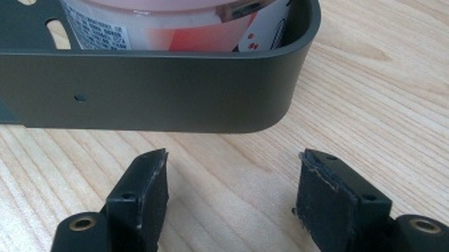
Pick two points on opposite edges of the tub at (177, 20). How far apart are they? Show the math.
Real span ~ 7.6 cm
Edge pixels: (71, 26), (283, 26)
Span in the image = 283 - 71 = 212 px
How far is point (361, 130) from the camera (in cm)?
12.6
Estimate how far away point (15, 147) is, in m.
0.123
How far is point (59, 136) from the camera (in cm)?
12.5
